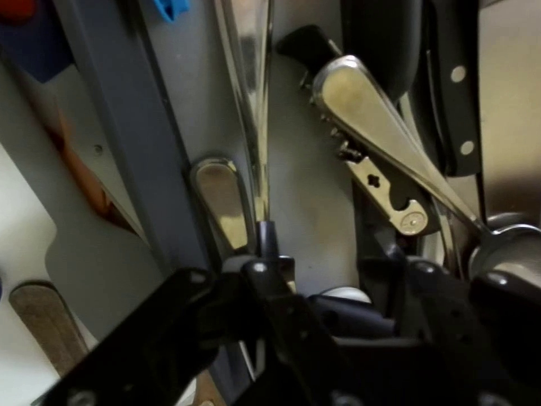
State how much farther from the camera the spot at x=48, y=326 is than the spoon seen at x=411, y=148.
Answer:
~44 millimeters
what is distance of the divider seen at x=128, y=112 to the camera
Answer:
~149 millimeters
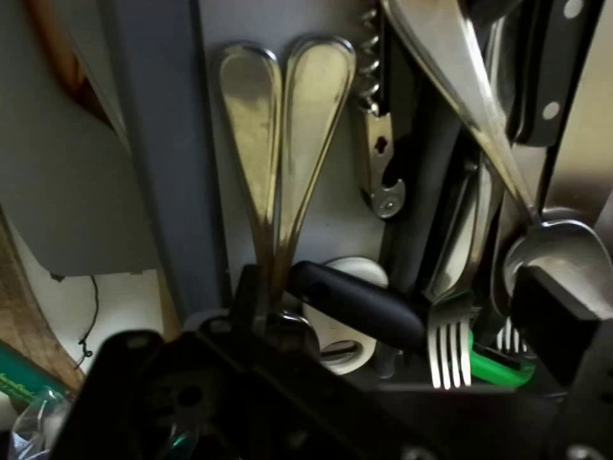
what is distance of the black handle seen at x=360, y=306 to the camera
Answer:
~234 millimeters
